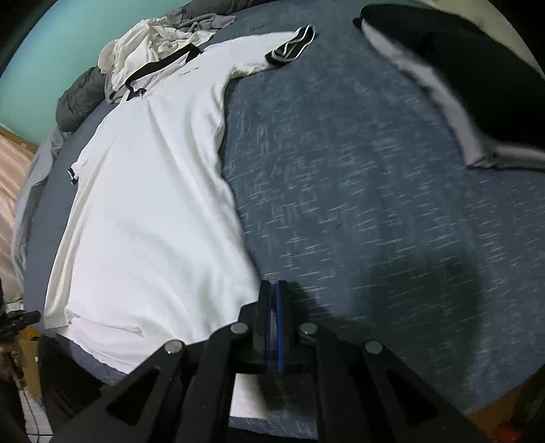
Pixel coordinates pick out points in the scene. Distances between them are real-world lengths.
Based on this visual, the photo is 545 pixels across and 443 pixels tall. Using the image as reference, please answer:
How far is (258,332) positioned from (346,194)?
0.313ft

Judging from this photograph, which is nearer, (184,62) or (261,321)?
(261,321)

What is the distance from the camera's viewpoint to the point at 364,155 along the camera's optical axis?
0.129 metres

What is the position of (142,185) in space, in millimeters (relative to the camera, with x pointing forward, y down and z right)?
(208, -55, -151)

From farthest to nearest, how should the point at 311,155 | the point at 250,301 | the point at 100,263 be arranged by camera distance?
the point at 100,263 > the point at 311,155 > the point at 250,301

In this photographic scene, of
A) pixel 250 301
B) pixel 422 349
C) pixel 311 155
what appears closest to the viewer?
pixel 422 349

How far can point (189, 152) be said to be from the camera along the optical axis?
19.5cm

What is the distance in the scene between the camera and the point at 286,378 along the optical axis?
99 mm

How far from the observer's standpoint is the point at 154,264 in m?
0.162

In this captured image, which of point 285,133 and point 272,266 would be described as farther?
point 285,133

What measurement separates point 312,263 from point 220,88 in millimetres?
255

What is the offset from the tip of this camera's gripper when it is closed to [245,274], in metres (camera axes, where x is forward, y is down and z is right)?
(0.001, -0.010, -0.018)

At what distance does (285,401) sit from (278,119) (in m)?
0.221

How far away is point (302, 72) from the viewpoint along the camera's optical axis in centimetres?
20.0

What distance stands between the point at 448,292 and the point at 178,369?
130 mm

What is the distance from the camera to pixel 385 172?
119 mm

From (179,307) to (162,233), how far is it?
7.0 cm

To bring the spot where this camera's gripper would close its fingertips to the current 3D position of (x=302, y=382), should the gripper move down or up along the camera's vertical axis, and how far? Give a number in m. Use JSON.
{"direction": "down", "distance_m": 0.047}

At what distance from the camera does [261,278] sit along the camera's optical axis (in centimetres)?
12.7

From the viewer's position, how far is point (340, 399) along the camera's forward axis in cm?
4.3

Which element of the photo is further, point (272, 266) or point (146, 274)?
point (146, 274)

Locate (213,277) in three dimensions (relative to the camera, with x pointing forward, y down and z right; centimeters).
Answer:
(13.9, 3.1, -4.0)

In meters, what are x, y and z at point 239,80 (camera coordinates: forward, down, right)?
(0.244, -0.220, -0.046)

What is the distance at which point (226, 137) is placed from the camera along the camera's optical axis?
0.193 metres

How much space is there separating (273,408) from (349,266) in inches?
3.87

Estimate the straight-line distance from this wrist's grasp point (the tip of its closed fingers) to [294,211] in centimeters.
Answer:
5.2

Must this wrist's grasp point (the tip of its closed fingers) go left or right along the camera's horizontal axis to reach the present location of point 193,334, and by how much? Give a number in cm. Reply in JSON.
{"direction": "left", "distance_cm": 5.5}
